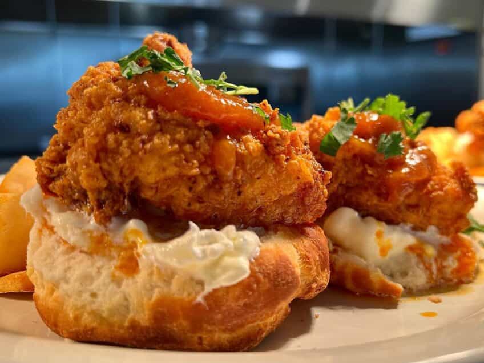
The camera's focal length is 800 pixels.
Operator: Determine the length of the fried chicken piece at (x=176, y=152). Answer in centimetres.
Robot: 7.8 centimetres.
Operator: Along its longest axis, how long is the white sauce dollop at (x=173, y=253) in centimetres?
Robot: 6.4 centimetres.
